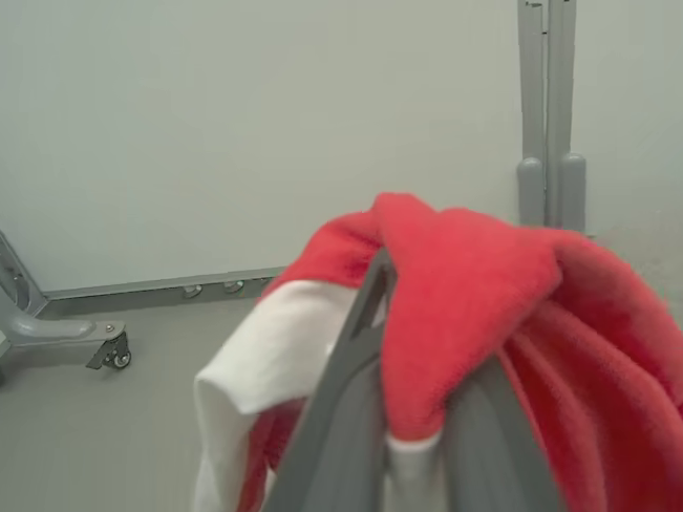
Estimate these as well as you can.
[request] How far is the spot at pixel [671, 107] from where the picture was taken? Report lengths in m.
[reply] 0.696 meters.
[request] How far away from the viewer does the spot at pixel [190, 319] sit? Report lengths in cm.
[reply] 103.4 centimeters.
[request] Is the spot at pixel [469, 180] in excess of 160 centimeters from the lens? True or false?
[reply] False.
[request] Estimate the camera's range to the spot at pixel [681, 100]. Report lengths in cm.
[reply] 68.7 centimeters.
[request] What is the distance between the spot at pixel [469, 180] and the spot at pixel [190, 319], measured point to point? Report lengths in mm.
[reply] 593 millimeters.
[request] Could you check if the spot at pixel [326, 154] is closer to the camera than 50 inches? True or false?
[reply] True.
